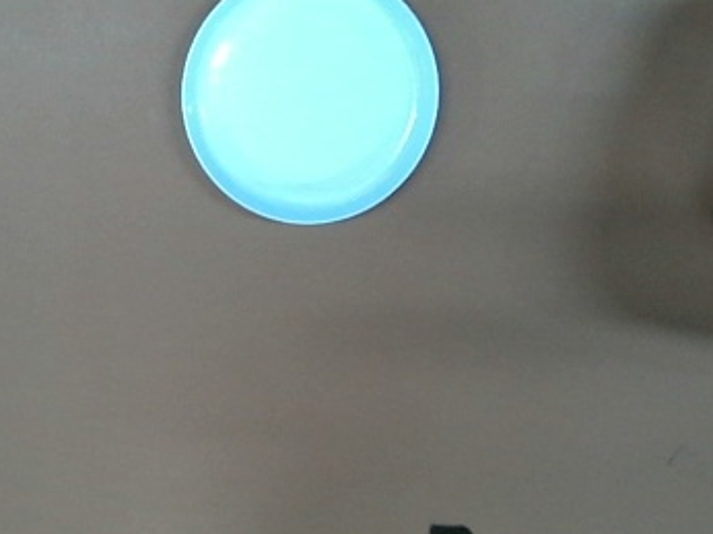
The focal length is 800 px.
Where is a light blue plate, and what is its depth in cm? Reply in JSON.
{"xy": [310, 89], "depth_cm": 59.1}
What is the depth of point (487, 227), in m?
0.61
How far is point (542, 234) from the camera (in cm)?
60.9
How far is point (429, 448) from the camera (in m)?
0.65
